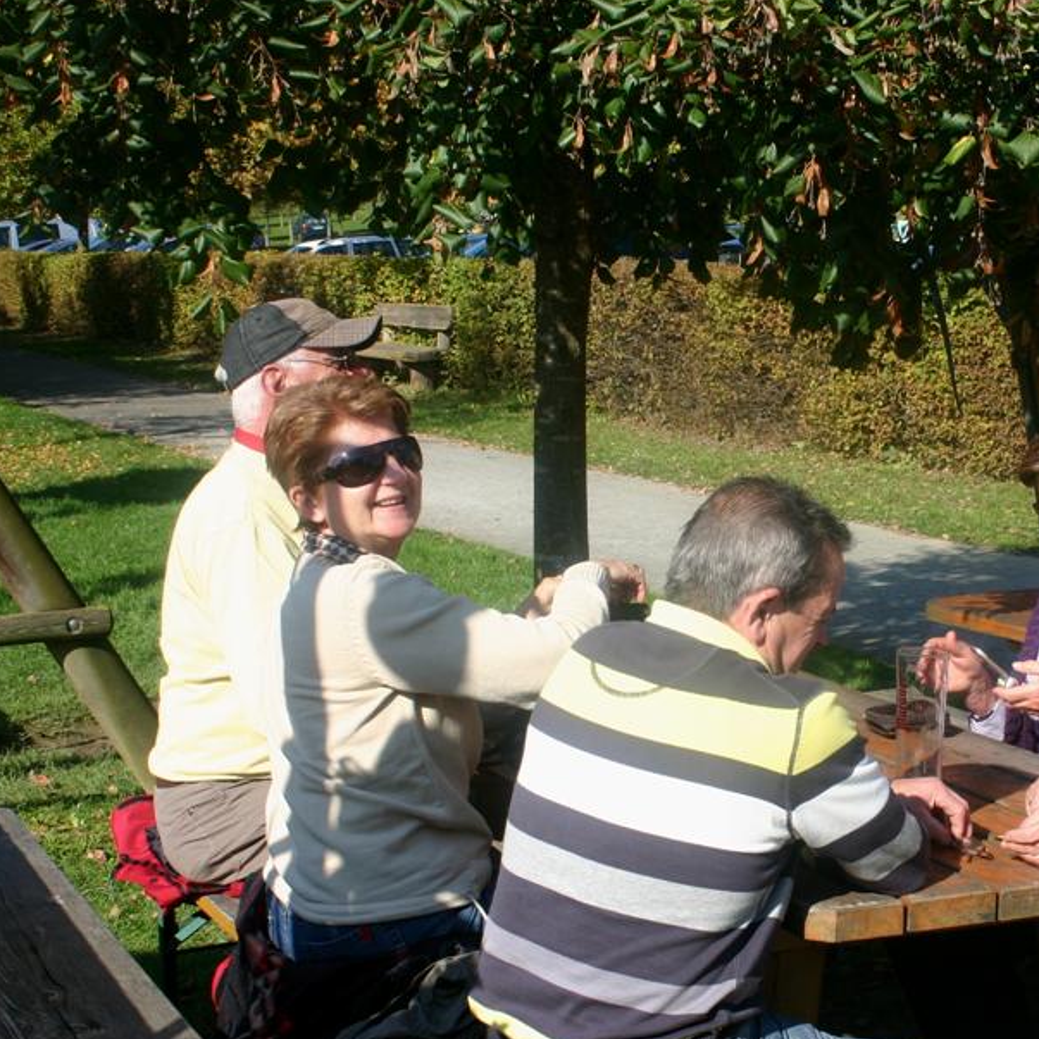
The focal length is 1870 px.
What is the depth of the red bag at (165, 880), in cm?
410.9
